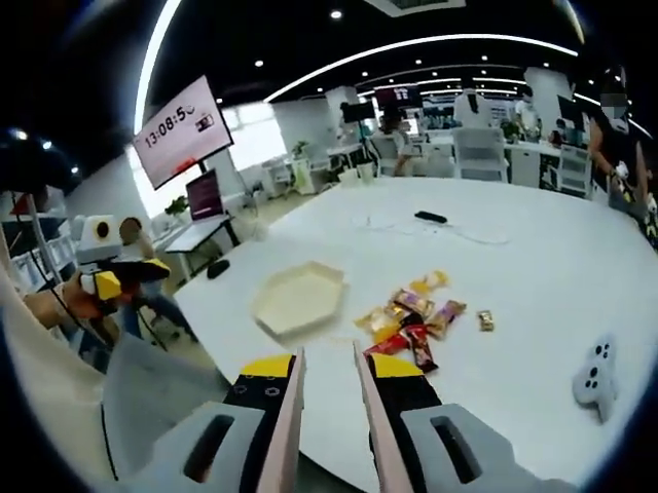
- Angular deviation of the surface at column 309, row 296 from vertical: 89 degrees
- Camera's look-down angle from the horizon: 28 degrees
